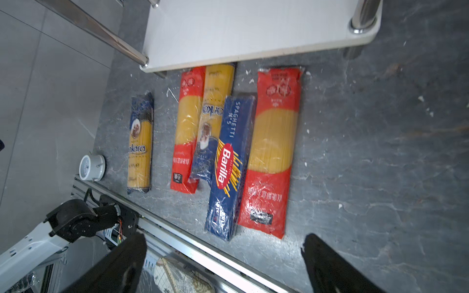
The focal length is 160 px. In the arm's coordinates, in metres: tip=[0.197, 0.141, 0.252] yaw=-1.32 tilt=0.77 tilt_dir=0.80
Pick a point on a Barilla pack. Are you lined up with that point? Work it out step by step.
Barilla pack: pixel (232, 158)
Going straight down, the gripper lands at: (279, 197)
Gap right in the picture ≈ -0.081 m
Gap up in the picture ≈ 0.067 m
Picture right, in the arm's axes = (cos(yaw), sin(yaw)) = (cos(-1.32), sin(-1.32)) = (0.248, -0.969)
Picture up, in the arm's axes = (-sin(yaw), cos(yaw)) = (0.969, 0.248)
Move = gap right × picture right + gap up × picture up = -0.081 × (0.248, -0.969) + 0.067 × (0.969, 0.248) = (0.045, 0.095) m
New position = tip + move = (0.197, 0.141) + (0.045, 0.095) = (0.242, 0.236) m
Length of the move = √(0.045² + 0.095²) = 0.105 m
Lined up (within 0.02 m)? 0.105 ≥ 0.02, so no
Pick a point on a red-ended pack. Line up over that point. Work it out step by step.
Red-ended pack: pixel (262, 215)
Going straight down, the gripper lands at: (279, 197)
Gap right in the picture ≈ -0.029 m
Gap up in the picture ≈ -0.030 m
Picture right, in the arm's axes = (cos(yaw), sin(yaw)) = (cos(-1.32), sin(-1.32)) = (0.248, -0.969)
Picture up, in the arm's axes = (-sin(yaw), cos(yaw)) = (0.969, 0.248)
Move = gap right × picture right + gap up × picture up = -0.029 × (0.248, -0.969) + (-0.030) × (0.969, 0.248) = (-0.036, 0.021) m
New position = tip + move = (0.197, 0.141) + (-0.036, 0.021) = (0.161, 0.162) m
Length of the move = √((-0.036)² + 0.021²) = 0.042 m
Lined up before the move (within 0.02 m)? 0.042 ≥ 0.02, so no
